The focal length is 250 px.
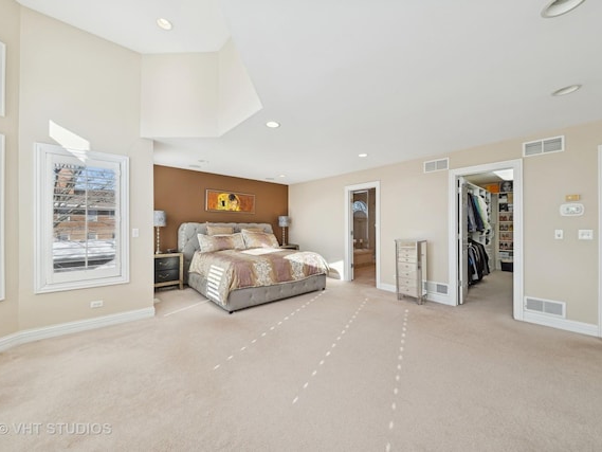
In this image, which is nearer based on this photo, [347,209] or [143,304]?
[143,304]

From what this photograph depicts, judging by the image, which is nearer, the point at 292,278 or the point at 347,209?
the point at 292,278

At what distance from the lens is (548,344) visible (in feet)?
8.74

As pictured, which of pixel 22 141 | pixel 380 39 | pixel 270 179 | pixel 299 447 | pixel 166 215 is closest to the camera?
pixel 299 447

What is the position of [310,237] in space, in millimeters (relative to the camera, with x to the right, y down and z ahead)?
(240, 298, 6643)

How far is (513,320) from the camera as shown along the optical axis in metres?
3.35

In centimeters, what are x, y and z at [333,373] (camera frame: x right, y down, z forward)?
(27, 123, 213)

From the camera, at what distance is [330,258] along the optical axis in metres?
6.15

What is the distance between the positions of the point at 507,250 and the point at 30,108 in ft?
31.8

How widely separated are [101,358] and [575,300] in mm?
5134

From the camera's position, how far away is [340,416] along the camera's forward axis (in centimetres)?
164

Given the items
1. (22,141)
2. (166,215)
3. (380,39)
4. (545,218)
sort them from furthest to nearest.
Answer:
(166,215)
(545,218)
(22,141)
(380,39)

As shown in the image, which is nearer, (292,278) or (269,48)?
(269,48)

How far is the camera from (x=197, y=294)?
453 cm

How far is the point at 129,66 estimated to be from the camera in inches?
126

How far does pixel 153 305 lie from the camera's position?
3.68m

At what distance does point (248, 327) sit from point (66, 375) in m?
1.63

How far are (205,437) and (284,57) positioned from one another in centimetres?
254

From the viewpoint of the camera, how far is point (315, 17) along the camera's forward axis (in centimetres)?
153

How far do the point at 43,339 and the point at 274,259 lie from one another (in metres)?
2.78

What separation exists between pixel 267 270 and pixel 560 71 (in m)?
3.72

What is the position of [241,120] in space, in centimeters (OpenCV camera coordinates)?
(-68, -122, 292)

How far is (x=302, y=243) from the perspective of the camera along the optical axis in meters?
6.89
